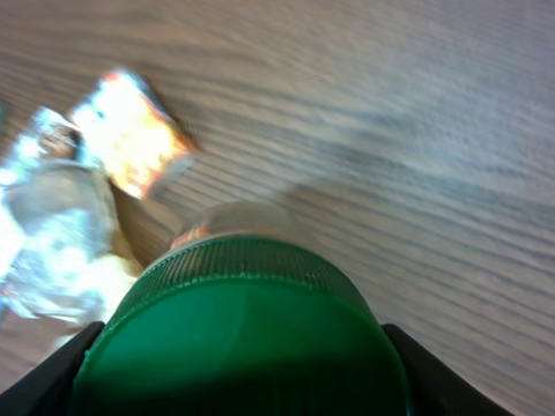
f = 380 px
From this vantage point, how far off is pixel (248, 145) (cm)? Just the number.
25.0
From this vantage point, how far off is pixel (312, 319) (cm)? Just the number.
6.8
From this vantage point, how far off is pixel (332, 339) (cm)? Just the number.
6.9
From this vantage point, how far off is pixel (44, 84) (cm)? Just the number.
28.4
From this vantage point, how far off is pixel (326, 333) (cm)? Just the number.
6.9
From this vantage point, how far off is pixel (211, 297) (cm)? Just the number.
6.5
